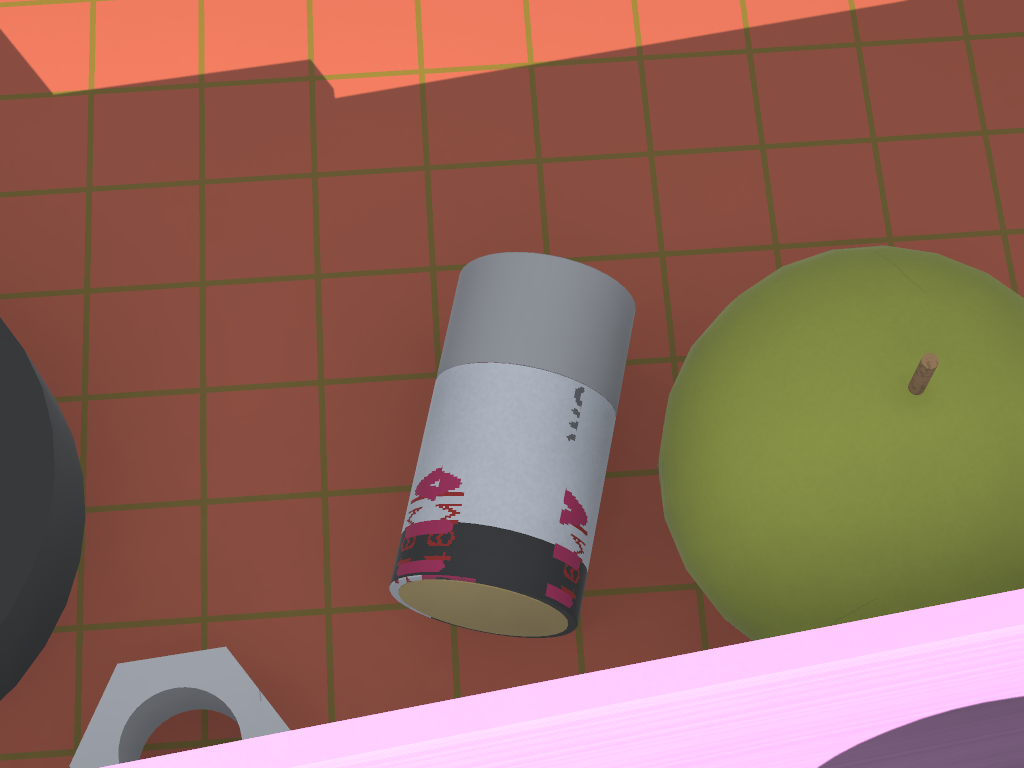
the spot at (855, 16) or the battery located at (516, 447) farther away ... The spot at (855, 16).
dist the battery located at (516, 447) to the spot at (855, 16) ... 13.2 cm.
d(the spot at (731, 342), the spot at (678, 689)) ... 9.7 cm.
the spot at (678, 689) or the spot at (1007, 312) farther away ... The spot at (1007, 312).
lens-to-spot at (731, 342) distance ... 29.4 cm.
the spot at (191, 737) distance from viewpoint ... 32.6 cm.
